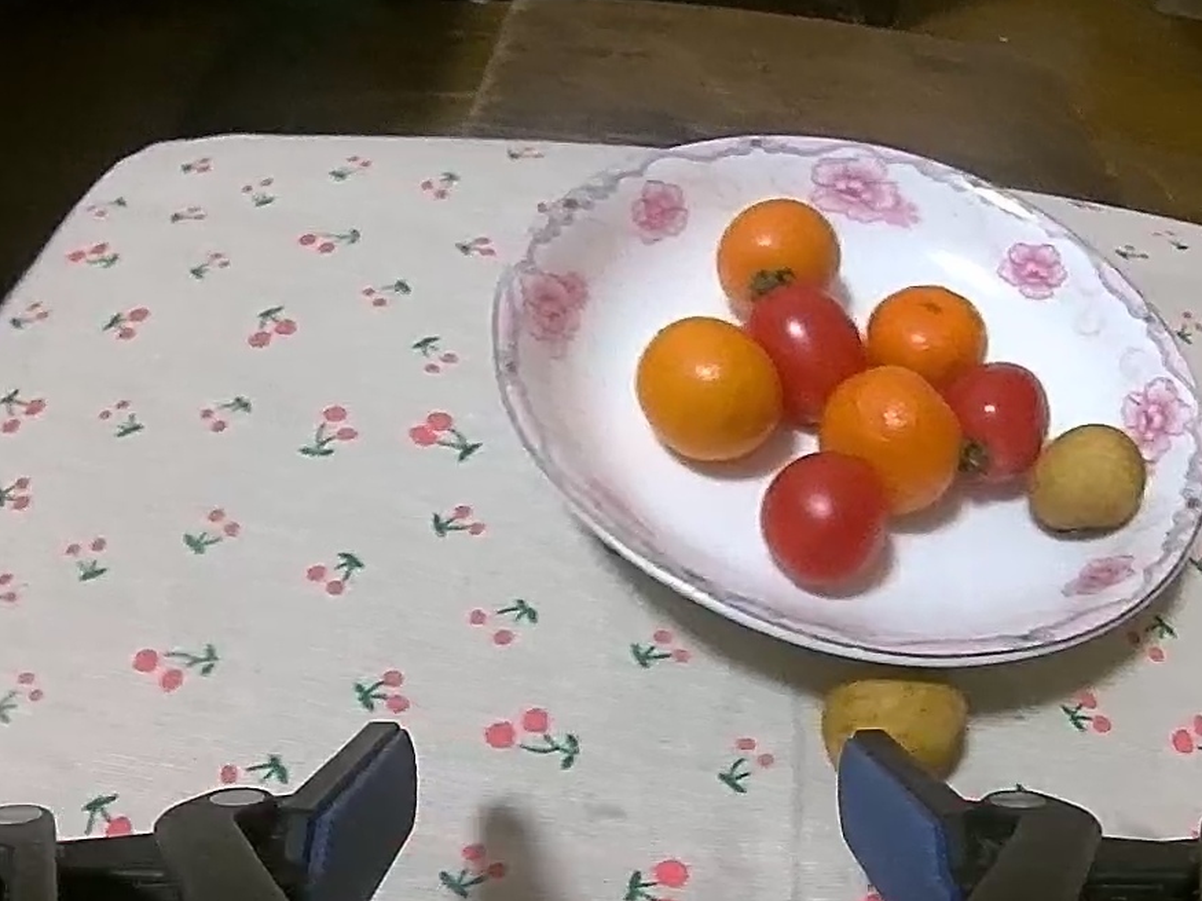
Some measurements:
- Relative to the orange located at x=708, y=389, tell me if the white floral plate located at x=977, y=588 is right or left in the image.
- Right
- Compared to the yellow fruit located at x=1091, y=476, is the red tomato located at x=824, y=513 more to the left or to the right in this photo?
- Left
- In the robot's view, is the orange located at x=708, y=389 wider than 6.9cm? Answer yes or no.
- No
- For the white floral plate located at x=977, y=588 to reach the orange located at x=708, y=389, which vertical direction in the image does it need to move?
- Up
